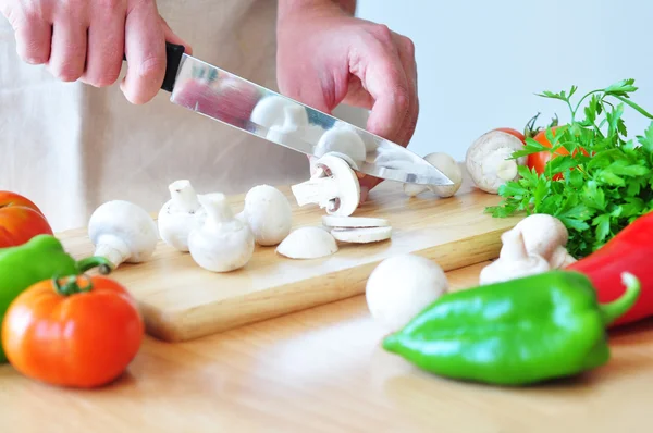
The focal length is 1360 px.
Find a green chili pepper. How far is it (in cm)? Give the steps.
Position in the image: (514, 329)
Endpoints: (385, 348), (633, 302)
Apparent size = sqrt((633 - 385)^2 + (348 - 302)^2) = 252 px
Physical size: about 12.6 cm
Depth = focal length * physical size / apparent size = 1360 * 12.6 / 252 = 68.0 cm
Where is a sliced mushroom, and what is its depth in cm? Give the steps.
Position in the image: (330, 187)
Endpoints: (293, 185), (359, 189)
Apparent size = sqrt((359 - 293)^2 + (189 - 185)^2) = 66 px
Physical size: about 4.7 cm
Depth = focal length * physical size / apparent size = 1360 * 4.7 / 66 = 96.8 cm
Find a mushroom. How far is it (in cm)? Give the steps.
Position in the image: (403, 288)
Endpoints: (369, 310), (439, 266)
Apparent size = sqrt((439 - 369)^2 + (310 - 266)^2) = 83 px
Physical size: about 4.5 cm
Depth = focal length * physical size / apparent size = 1360 * 4.5 / 83 = 73.7 cm
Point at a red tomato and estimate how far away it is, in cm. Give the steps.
Position in the image: (545, 156)
Endpoints: (536, 171), (558, 126)
Apparent size = sqrt((558 - 536)^2 + (171 - 126)^2) = 50 px
Physical size: about 3.8 cm
Depth = focal length * physical size / apparent size = 1360 * 3.8 / 50 = 103.4 cm
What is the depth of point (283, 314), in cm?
79.9
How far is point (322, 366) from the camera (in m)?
0.723
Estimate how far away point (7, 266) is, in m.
0.723
